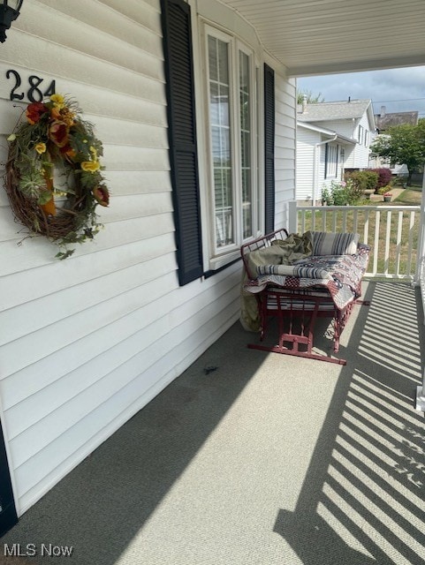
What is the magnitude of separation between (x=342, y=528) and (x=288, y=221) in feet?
15.8

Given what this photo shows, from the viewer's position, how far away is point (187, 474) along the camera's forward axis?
2117 mm

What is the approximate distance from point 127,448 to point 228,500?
2.22 feet

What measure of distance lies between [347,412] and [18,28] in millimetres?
2588

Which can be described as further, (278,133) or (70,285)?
(278,133)

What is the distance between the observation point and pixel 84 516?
1882mm

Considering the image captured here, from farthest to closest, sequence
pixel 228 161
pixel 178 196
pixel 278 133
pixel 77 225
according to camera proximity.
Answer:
1. pixel 278 133
2. pixel 228 161
3. pixel 178 196
4. pixel 77 225

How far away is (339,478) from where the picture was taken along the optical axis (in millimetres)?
2037

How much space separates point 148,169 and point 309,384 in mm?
1817

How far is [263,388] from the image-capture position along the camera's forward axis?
2.93 meters

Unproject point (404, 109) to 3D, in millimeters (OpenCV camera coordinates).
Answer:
(20578, -18634, 45438)

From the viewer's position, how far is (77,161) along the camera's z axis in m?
1.90

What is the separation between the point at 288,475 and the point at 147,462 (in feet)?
2.38

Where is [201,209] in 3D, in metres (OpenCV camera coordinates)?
(-0.08, -0.57, 3.29)

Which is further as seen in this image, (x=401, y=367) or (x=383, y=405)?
(x=401, y=367)

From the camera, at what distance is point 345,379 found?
9.90 ft

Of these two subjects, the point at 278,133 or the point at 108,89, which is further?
the point at 278,133

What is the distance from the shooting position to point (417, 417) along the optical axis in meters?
2.52

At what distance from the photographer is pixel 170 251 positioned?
2943mm

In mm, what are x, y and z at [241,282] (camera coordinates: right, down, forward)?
(269, -4, 3904)

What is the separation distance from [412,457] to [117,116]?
2393 millimetres

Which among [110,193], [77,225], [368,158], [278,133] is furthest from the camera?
[368,158]

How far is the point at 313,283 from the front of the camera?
10.4 ft
